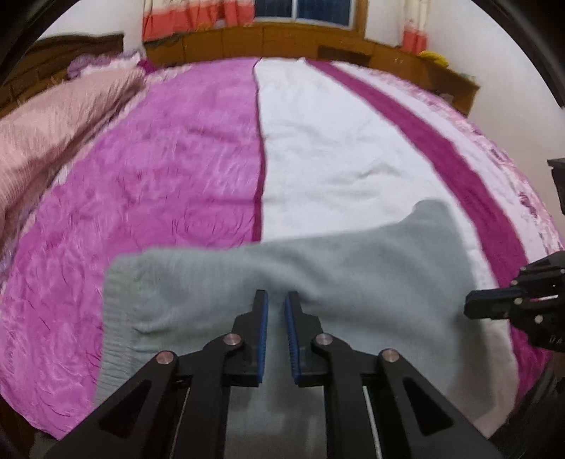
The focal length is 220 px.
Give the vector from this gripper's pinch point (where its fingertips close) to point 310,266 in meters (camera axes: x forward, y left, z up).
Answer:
(0.009, -0.025, 0.018)

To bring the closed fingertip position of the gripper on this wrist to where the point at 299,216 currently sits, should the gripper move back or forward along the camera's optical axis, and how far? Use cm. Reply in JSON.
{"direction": "forward", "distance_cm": 7.4}

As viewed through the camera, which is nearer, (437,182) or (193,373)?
(193,373)

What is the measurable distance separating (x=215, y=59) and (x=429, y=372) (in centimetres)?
236.7

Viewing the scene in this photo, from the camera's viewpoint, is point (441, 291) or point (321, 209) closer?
point (441, 291)

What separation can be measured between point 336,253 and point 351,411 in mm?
114

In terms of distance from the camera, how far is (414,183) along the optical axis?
0.25 meters

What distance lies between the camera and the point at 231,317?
4.82 inches

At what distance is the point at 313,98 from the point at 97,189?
18.83 inches

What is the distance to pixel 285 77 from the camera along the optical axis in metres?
0.56

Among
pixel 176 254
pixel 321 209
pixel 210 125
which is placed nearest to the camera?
pixel 176 254

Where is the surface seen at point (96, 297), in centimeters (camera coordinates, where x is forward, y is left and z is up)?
(13.7, 15.3, -4.9)

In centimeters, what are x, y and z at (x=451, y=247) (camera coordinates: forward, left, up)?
(14.7, -16.2, -0.5)

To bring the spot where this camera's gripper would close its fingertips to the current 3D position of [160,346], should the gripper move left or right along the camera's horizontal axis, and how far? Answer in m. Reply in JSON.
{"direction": "left", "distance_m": 0.068}

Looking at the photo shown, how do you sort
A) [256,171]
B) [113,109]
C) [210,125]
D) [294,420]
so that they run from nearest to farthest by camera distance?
[294,420]
[256,171]
[210,125]
[113,109]

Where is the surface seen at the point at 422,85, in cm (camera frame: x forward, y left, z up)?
(132.4, -149.2, 155.6)

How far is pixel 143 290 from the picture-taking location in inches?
4.48

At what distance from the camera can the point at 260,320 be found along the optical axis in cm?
9.4

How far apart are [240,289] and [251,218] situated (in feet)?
0.29

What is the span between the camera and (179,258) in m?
0.13

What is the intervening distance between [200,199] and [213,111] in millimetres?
276

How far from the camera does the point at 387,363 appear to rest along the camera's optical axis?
6.1cm

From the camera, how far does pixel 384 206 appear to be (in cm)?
21.9

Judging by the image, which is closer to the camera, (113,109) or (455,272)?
(455,272)

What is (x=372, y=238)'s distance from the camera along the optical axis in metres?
0.16

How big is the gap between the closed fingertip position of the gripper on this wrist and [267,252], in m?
0.03

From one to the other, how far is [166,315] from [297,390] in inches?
3.51
